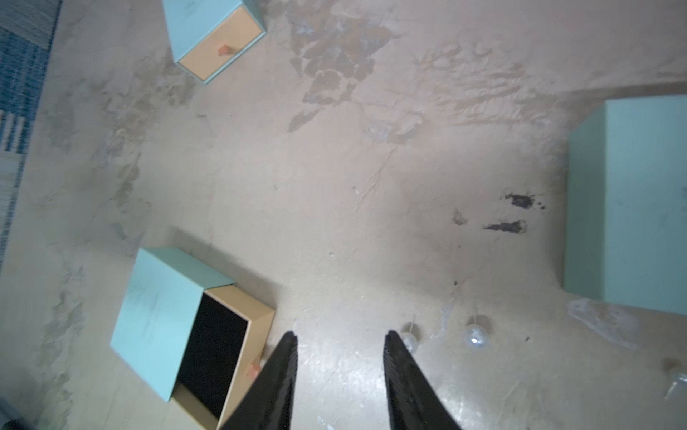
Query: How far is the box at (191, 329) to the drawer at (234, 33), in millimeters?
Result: 266 millimeters
